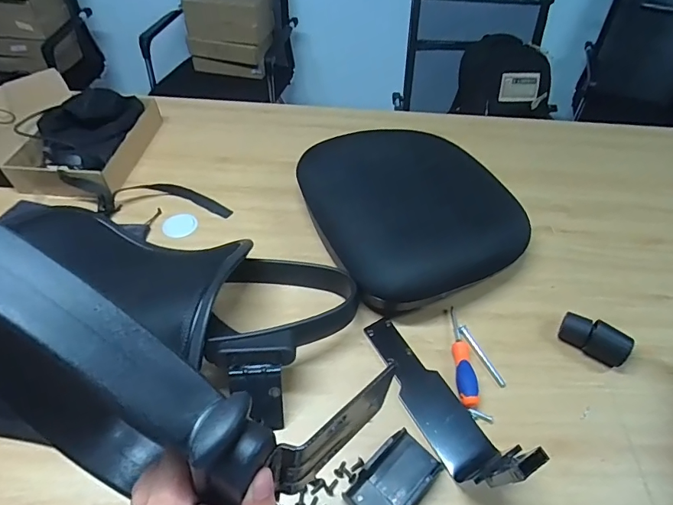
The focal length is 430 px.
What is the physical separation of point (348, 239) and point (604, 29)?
1.945 meters

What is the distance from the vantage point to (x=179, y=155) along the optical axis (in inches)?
43.82

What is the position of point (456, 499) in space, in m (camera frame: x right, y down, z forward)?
(0.165, 0.338, 0.583)

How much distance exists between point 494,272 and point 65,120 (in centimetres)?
103.3

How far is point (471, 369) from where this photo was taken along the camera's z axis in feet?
2.239

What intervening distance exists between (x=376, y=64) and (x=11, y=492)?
77.80 inches

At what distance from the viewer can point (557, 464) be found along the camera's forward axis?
1.995 feet

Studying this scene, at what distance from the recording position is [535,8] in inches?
52.13

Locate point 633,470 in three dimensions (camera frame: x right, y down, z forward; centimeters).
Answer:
(43.5, 32.0, 59.6)

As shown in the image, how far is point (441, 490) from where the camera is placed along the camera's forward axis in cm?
59.3

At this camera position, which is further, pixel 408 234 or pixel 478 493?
pixel 408 234

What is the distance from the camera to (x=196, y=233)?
3.114 ft

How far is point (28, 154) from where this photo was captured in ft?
3.450

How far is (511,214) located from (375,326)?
0.362m

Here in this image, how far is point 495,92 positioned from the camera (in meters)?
1.354

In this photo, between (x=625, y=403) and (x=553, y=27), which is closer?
(x=625, y=403)

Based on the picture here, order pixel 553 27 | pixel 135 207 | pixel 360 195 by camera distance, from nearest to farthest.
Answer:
pixel 360 195, pixel 135 207, pixel 553 27

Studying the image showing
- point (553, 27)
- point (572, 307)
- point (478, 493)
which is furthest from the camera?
point (553, 27)

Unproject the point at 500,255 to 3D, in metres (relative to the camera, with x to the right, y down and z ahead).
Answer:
(0.322, 0.005, 0.823)

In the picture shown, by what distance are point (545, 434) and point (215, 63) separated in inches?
79.54

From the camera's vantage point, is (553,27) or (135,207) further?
(553,27)

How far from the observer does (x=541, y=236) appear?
0.862m

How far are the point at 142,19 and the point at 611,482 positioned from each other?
8.350 feet
